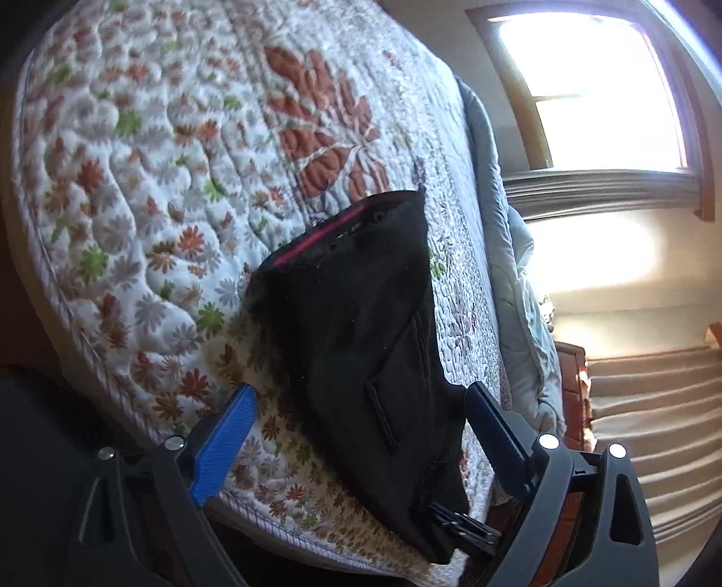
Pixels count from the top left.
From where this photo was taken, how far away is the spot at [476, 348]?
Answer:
0.58 meters
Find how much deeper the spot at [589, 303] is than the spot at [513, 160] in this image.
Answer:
0.30 meters
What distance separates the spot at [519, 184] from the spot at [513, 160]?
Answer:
0.22 meters
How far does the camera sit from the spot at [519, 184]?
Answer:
1.56 meters
